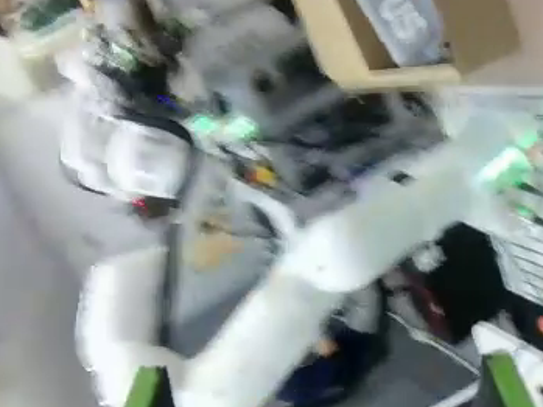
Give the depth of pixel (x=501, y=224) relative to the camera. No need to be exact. About 83 centimeters
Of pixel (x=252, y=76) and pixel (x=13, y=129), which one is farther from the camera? Pixel (x=13, y=129)
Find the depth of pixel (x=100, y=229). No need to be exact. About 571 centimeters
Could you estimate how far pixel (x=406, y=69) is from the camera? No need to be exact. About 59 centimeters
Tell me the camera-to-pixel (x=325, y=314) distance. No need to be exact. About 78 centimeters
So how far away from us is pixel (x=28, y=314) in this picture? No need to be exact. About 379 centimeters
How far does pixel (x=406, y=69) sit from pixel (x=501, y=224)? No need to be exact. About 37 centimeters
